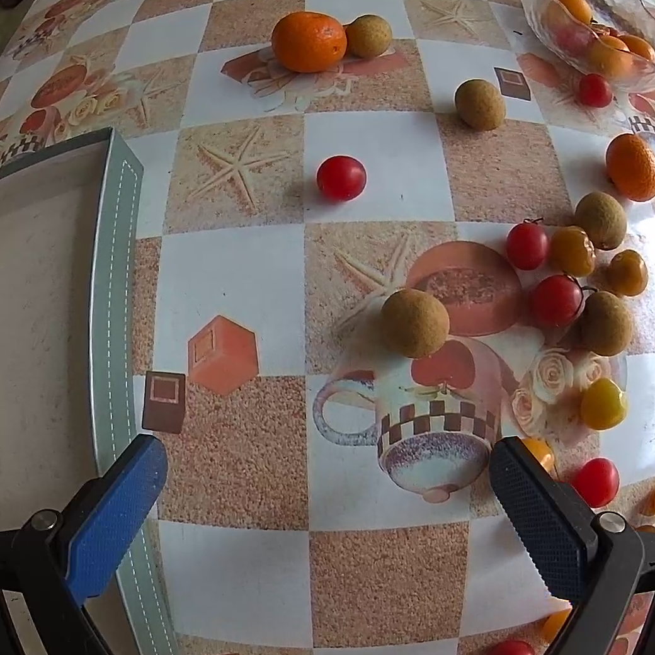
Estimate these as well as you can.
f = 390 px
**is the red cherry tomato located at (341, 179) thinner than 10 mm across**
No.

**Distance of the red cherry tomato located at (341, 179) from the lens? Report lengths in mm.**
149 mm.

